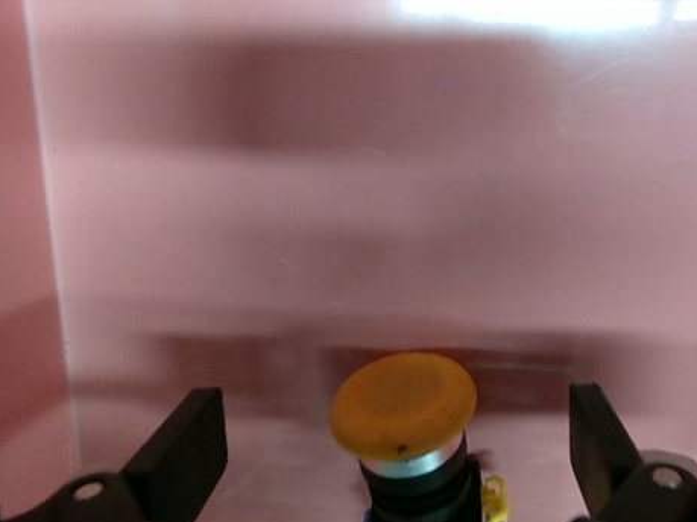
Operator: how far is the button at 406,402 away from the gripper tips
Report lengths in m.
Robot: ~0.006 m
